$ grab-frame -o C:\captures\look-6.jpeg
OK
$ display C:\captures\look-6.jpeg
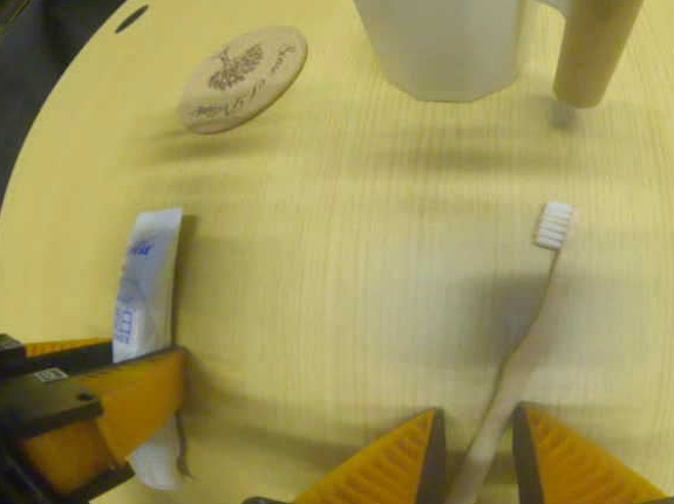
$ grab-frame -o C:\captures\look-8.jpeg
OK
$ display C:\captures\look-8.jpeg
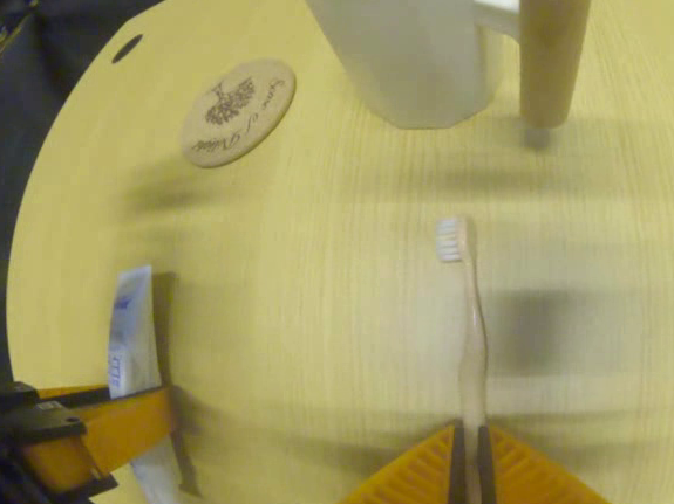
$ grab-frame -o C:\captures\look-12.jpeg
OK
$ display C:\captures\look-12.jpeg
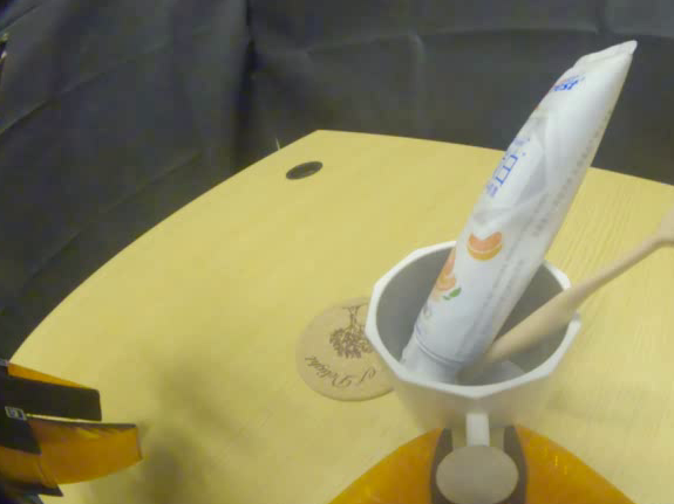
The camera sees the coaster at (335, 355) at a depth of 258 mm.
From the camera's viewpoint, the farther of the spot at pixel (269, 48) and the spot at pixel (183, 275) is the spot at pixel (269, 48).
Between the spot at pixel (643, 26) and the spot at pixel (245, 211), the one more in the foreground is the spot at pixel (643, 26).
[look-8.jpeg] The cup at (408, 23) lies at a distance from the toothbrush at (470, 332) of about 143 mm.
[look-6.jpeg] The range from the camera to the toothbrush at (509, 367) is 130 mm.
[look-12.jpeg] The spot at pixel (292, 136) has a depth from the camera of 976 mm.
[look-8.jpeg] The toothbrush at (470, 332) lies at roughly 151 mm from the camera.
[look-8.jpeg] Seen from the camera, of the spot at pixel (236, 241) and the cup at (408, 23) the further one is the spot at pixel (236, 241).
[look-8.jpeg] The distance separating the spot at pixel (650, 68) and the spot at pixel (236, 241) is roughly 271 mm.
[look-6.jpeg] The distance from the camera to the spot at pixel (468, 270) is 144 mm.
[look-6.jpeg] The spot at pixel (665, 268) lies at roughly 112 mm from the camera.
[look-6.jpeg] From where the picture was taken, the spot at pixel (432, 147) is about 161 mm away.
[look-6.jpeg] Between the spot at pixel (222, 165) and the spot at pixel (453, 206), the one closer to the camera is the spot at pixel (453, 206).
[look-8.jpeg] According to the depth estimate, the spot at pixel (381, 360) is 165 mm from the camera.
